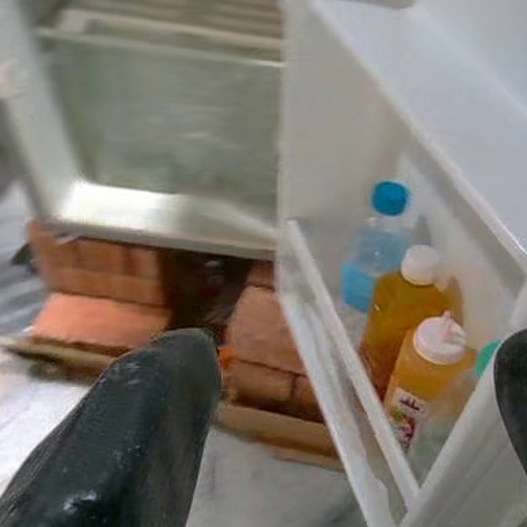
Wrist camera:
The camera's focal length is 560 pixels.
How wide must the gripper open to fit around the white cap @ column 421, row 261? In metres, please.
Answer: 0.029 m
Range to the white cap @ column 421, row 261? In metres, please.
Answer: 0.421 m
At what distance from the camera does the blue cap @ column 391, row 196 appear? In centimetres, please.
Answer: 43.1 cm
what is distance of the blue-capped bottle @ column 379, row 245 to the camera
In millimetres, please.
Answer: 464 mm
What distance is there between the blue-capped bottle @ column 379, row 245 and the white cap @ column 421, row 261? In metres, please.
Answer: 0.054 m
